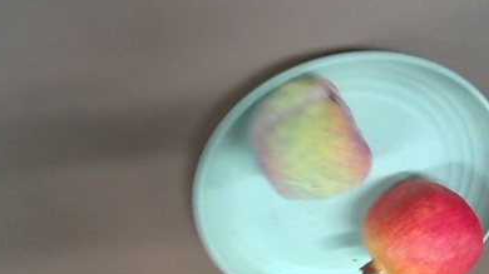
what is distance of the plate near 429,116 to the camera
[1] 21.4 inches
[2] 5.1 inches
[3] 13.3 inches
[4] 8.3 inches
[3]
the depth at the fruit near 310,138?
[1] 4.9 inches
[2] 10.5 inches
[2]
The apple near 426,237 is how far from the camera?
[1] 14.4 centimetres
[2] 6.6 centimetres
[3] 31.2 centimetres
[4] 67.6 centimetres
[3]
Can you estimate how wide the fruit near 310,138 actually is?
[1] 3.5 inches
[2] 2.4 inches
[2]
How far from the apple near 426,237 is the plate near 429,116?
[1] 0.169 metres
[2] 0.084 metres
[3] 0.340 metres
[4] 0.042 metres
[2]
